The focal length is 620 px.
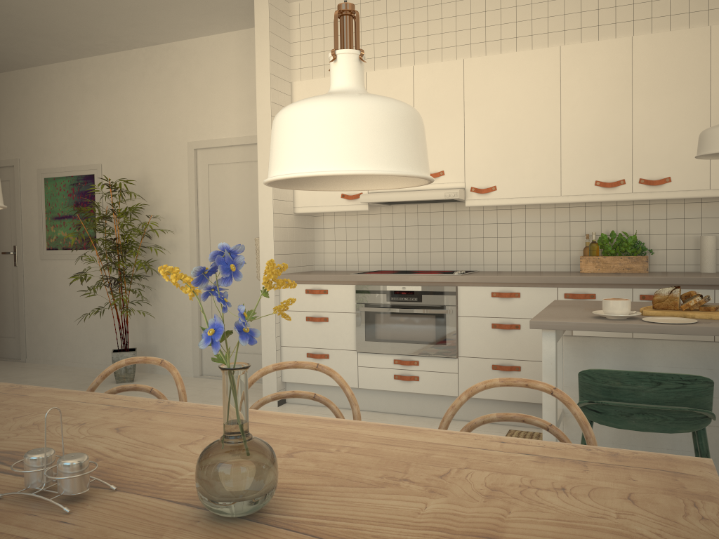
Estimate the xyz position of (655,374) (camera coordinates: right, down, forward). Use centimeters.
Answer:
(86, 32, 181)

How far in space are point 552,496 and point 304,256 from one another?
389 centimetres

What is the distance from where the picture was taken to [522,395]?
3750 millimetres

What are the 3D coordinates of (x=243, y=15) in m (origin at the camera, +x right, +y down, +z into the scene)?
(-0.89, -1.91, 4.77)

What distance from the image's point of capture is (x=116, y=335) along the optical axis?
5748 mm

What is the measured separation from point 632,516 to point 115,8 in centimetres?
485

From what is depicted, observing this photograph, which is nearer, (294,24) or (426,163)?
(426,163)

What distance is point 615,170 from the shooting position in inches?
146

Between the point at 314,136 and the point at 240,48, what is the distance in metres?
4.73

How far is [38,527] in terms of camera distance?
857mm

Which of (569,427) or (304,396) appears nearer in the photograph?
(304,396)

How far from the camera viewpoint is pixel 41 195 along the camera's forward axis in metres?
6.05

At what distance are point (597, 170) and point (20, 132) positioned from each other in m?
5.40

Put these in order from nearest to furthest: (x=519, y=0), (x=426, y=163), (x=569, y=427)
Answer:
(x=426, y=163) → (x=569, y=427) → (x=519, y=0)

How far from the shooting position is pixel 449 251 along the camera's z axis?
4.46 m

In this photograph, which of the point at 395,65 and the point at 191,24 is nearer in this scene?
the point at 395,65

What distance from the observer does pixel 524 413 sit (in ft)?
12.5

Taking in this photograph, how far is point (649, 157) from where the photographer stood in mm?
3629

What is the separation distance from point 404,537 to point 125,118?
18.1 feet

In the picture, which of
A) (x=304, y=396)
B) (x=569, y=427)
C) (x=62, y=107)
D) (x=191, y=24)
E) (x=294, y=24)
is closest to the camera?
(x=304, y=396)

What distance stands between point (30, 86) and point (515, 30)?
4.71 m

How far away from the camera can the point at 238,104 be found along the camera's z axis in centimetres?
513

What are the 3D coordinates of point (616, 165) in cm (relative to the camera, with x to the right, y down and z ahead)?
(153, -59, 370)
